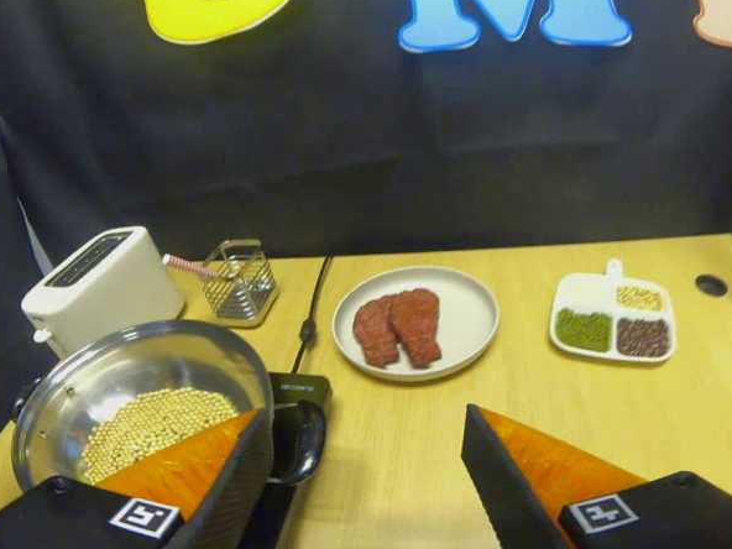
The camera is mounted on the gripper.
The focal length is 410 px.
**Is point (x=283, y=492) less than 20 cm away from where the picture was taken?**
nope

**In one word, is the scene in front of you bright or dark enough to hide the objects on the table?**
Bright

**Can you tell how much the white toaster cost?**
No, I can't tell the toaster's price from a photo.

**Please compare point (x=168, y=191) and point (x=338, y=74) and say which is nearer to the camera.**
point (x=338, y=74)

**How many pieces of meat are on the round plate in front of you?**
Two pieces

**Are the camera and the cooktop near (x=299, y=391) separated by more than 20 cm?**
yep

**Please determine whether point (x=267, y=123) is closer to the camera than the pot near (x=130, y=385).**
nope

